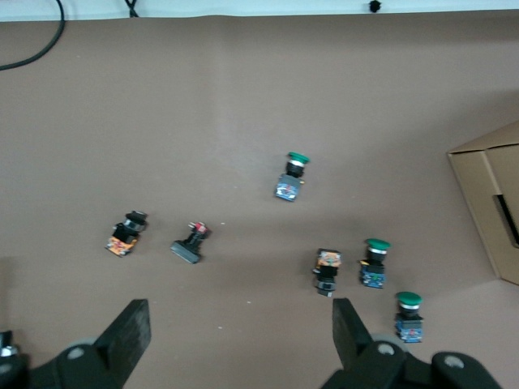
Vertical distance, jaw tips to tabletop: 379 millimetres
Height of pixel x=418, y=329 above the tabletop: 30 millimetres
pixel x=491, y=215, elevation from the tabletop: 49 millimetres
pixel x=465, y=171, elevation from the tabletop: 29 millimetres
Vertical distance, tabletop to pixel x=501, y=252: 39 millimetres
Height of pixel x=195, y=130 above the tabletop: 0 millimetres
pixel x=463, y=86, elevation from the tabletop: 0 millimetres
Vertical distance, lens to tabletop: 541 millimetres
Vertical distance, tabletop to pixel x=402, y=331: 26 millimetres
